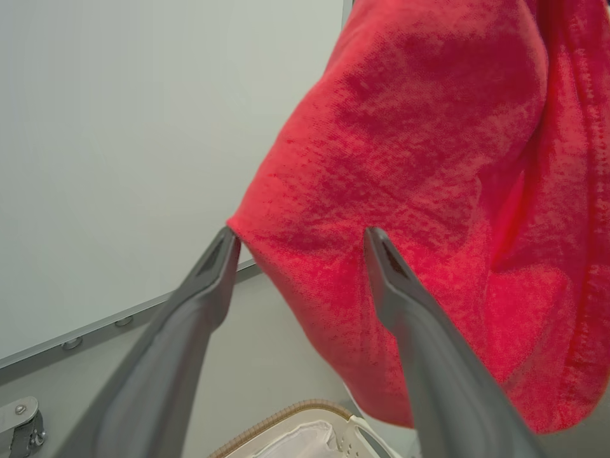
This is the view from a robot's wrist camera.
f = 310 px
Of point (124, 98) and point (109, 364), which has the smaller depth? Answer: Point (124, 98).
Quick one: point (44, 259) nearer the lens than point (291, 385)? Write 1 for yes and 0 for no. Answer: 1
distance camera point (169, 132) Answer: 530 mm.
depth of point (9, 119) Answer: 382 mm.
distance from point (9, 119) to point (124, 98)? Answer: 154 mm.
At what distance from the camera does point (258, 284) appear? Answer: 834 mm.
